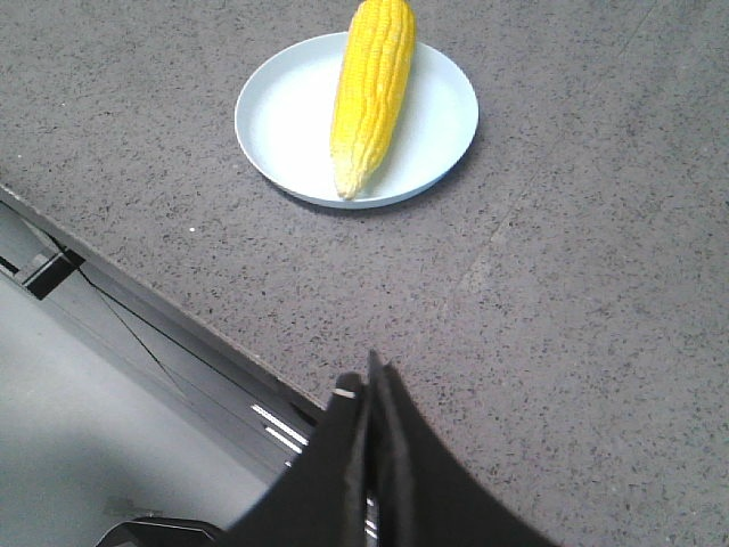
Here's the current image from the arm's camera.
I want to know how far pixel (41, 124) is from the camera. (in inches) 18.0 in.
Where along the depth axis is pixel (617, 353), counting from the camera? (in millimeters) 336 mm.
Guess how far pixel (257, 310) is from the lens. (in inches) 14.1 in.
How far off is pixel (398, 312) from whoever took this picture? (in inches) 14.0 in.
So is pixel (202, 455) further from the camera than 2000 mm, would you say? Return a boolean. False
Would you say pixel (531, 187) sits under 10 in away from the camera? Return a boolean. False
